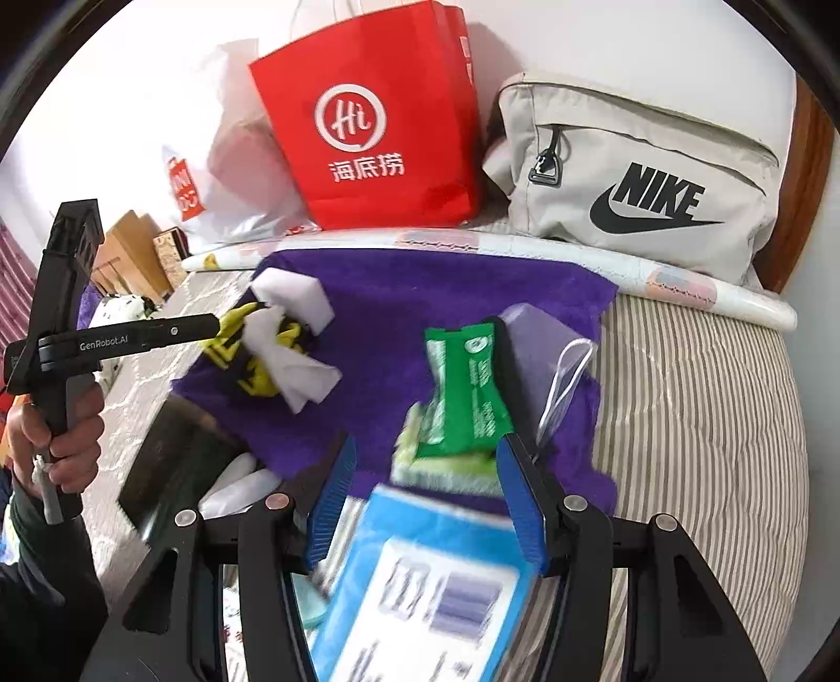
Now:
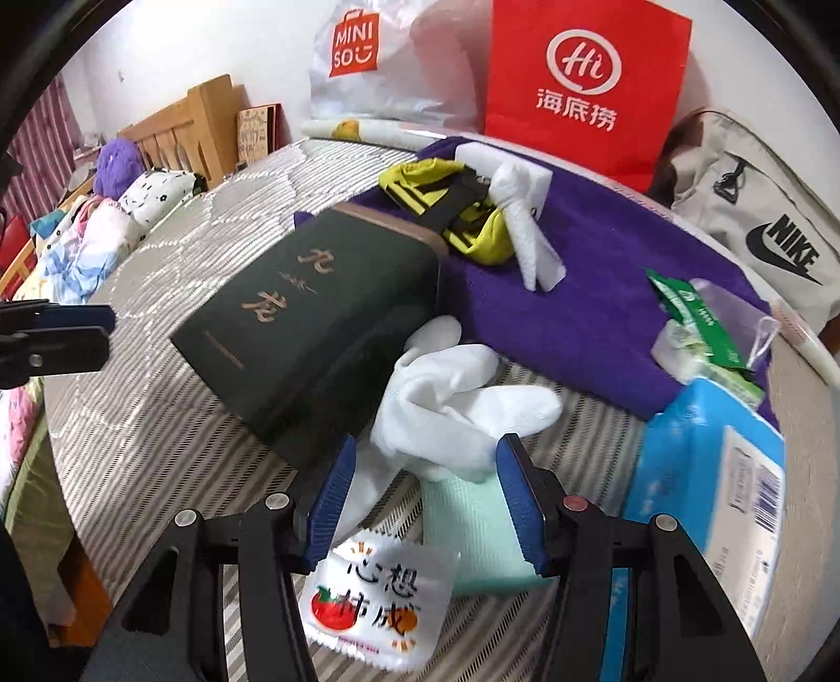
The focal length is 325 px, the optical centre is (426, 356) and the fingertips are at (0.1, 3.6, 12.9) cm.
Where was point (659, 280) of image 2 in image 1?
[442, 339]
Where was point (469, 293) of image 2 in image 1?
[244, 439]
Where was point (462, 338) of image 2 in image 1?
[256, 466]
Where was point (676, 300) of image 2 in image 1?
[442, 367]
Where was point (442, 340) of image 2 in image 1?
[233, 476]
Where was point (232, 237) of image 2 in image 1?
[151, 397]
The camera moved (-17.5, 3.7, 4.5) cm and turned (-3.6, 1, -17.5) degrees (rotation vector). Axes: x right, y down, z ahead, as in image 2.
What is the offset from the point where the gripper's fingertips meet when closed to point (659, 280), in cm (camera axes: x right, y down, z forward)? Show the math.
In image 1: (442, 339)
Lens distortion: too large to triangulate
Depth ≈ 20.7 cm
Right of the camera ≈ 18.8 cm
Down from the camera ≈ -6.1 cm
From the fingertips = (right, down, depth) - fingertips = (18.8, -6.1, 20.7) - (0.1, 3.6, 12.9) = (18.7, -9.7, 7.8) cm
Would the fingertips close on that exact spot? no
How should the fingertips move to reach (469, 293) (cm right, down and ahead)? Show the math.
In image 1: (244, 439)
Lens distortion: too large to triangulate
Depth ≈ 16.6 cm
Right of the camera = (x - centre x) * depth / focal length = (469 - 426) * 16.6 / 325 = 2.2 cm
Down from the camera = (y - centre y) * depth / focal length = (293 - 356) * 16.6 / 325 = -3.2 cm
From the fingertips = (right, down, depth) - fingertips = (2.2, -3.2, 16.6) - (0.1, 3.6, 12.9) = (2.1, -6.8, 3.7) cm
Would the fingertips close on that exact spot? no
